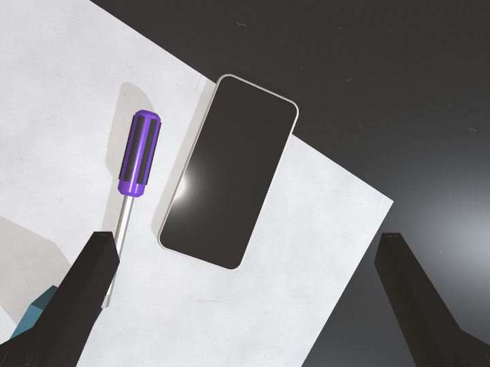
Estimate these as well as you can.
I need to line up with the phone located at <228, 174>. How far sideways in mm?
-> left: 14 millimetres
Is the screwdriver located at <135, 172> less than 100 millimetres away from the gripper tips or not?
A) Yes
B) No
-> B
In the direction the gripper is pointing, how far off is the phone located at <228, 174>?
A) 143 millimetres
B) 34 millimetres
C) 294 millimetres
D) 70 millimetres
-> A
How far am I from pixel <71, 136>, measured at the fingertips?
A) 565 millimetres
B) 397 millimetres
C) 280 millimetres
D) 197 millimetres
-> D
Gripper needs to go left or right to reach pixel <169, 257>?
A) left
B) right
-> A
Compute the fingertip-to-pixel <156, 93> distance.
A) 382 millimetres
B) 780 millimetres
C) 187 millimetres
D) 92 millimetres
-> C
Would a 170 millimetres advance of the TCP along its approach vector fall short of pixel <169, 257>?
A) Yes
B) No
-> B
